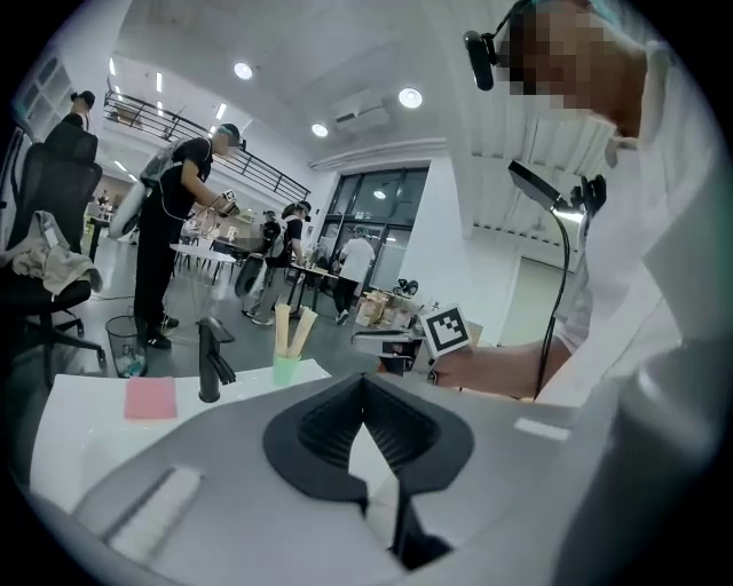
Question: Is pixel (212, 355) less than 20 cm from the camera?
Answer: No

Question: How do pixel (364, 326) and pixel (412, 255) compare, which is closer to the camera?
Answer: Pixel (364, 326)

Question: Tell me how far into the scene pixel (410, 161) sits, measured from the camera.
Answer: 423 cm

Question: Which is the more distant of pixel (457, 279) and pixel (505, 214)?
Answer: Pixel (457, 279)

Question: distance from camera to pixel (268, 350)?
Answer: 135 cm

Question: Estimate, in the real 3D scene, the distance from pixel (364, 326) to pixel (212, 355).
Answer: 309 cm

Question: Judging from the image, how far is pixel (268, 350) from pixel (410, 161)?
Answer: 558 cm

